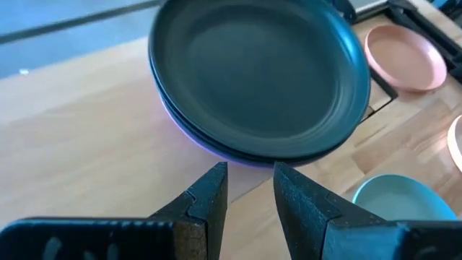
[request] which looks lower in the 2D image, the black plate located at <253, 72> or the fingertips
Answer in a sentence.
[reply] In the 2D image, the fingertips appear lower than the black plate located at <253, 72>.
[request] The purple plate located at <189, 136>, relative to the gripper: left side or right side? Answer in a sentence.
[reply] Relative to the end effector, the purple plate located at <189, 136> falls on the left.
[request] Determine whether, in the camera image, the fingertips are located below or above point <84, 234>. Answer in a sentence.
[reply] In the camera image, the fingertips are above point <84, 234>.
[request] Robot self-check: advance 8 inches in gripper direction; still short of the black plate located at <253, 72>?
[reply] no
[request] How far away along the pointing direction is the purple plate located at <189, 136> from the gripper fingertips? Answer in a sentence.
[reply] To be level with the purple plate located at <189, 136>, the gripper must still advance 7.1 centimetres.
